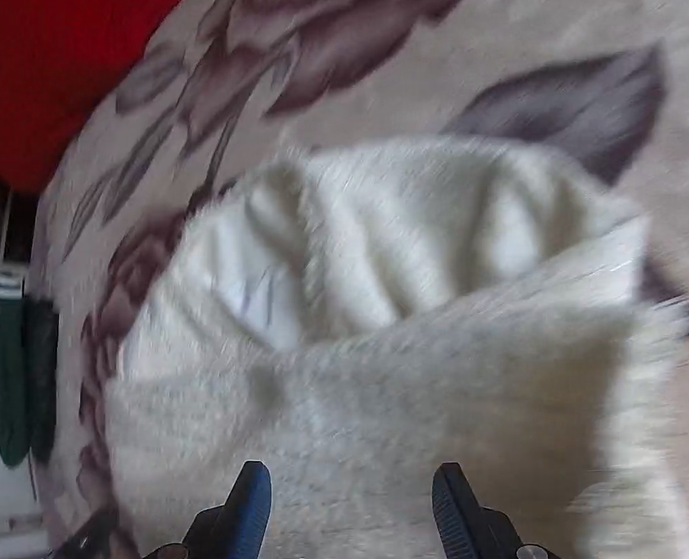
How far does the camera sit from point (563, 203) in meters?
0.214

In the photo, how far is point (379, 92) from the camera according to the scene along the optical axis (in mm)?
308

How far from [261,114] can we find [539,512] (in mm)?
384

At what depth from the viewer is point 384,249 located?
273 millimetres

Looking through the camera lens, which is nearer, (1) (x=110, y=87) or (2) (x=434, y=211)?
(2) (x=434, y=211)

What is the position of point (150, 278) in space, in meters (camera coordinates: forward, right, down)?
(0.440, -0.212, -0.008)

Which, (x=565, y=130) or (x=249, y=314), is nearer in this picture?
(x=565, y=130)

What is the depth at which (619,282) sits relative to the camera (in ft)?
0.591

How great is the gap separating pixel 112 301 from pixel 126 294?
40 mm

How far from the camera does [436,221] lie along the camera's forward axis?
257 millimetres

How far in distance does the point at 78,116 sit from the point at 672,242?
1015 mm

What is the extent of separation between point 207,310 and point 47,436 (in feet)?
1.819

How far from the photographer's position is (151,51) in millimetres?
612

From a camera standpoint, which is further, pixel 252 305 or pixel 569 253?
pixel 252 305

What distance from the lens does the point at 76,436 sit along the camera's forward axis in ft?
1.719

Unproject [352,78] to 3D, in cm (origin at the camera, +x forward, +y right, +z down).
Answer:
(32.8, 0.6, -16.8)

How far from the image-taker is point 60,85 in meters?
0.687
